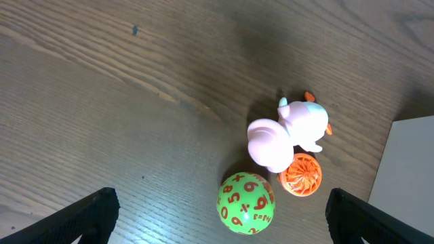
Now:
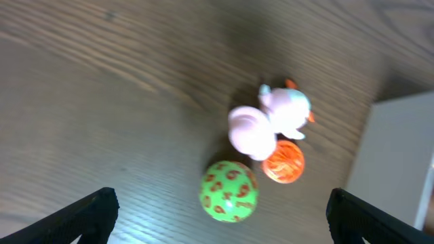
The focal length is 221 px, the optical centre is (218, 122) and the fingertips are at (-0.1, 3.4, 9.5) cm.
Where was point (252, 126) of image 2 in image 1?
[270, 138]
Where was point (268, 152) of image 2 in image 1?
[286, 165]
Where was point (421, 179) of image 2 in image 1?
out of view
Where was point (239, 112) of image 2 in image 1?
[257, 124]
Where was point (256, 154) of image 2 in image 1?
[274, 166]
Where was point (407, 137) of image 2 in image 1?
out of view
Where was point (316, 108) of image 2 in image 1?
[335, 121]
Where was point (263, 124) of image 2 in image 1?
[281, 136]
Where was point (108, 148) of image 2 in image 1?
[129, 156]
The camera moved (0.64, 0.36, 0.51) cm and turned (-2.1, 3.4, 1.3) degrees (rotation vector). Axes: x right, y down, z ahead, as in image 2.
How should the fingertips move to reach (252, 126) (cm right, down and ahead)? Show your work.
Same point in image 1: (270, 138)
Lens distortion: small
With the camera's turn undone = (270, 138) rotated by (2.1, -3.4, -1.3) degrees = (257, 129)
Disparity in x = 257 - 252 = 5 px, too small to triangulate
Depth: about 24.3 cm
Right of the camera = (x - centre x) * depth / focal length = (252 - 218) * 24.3 / 221 = 3.7 cm
Down from the camera = (y - centre y) * depth / focal length = (126 - 122) * 24.3 / 221 = 0.4 cm
Offset = (right, down, depth) - fingertips = (3.7, 0.4, 24.3) - (-0.1, 3.4, 9.5) = (3.8, -3.0, 14.8) cm
Between the fingers? no
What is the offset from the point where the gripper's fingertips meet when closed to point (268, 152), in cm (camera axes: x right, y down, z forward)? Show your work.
Same point in image 1: (286, 165)
Lens distortion: small
With the camera's turn undone = (286, 165) rotated by (2.1, -3.4, -1.3) degrees = (272, 155)
Disparity in x = 272 - 268 = 4 px, too small to triangulate
Depth: about 25.5 cm
Right of the camera = (x - centre x) * depth / focal length = (268 - 218) * 25.5 / 221 = 5.8 cm
Down from the camera = (y - centre y) * depth / focal length = (152 - 122) * 25.5 / 221 = 3.5 cm
Offset = (right, down, depth) - fingertips = (5.8, 3.5, 25.5) - (-0.1, 3.4, 9.5) = (5.9, 0.1, 16.0) cm
Between the fingers? no
